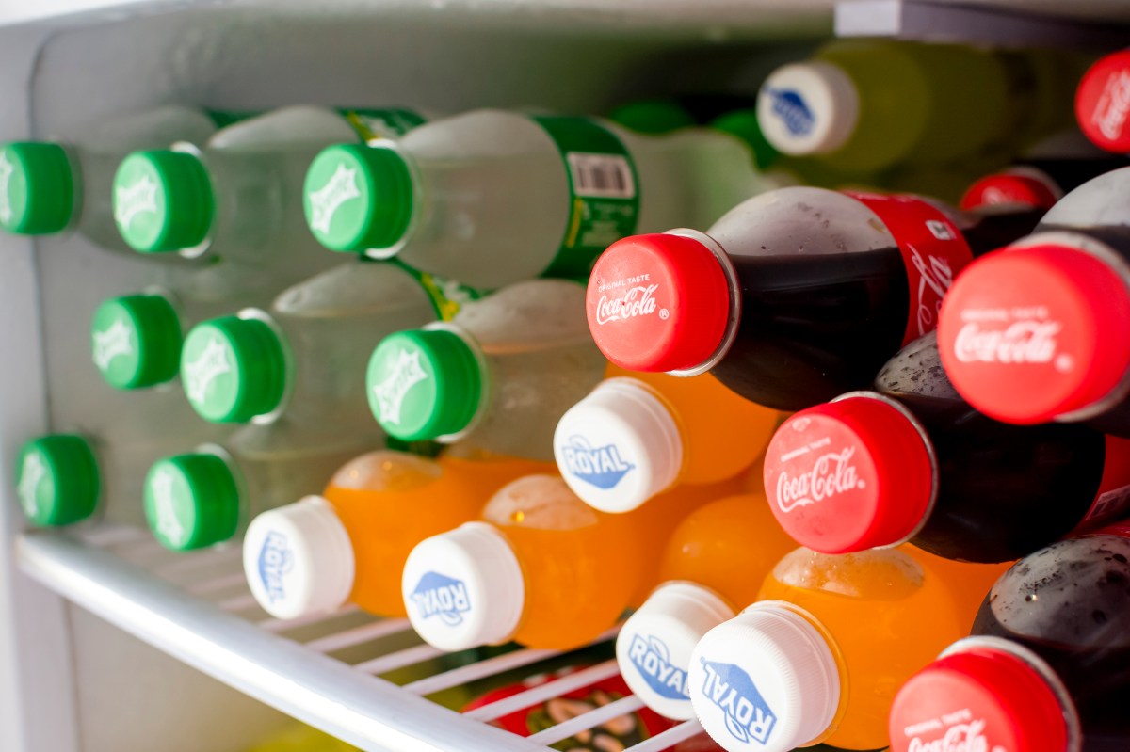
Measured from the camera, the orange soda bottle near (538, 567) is 0.425 m away.
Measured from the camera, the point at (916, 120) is 0.590 m away.
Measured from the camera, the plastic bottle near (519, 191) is 0.487 m away.
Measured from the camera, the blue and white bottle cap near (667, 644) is 0.385 m away.
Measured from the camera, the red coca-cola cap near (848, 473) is 0.315 m away.
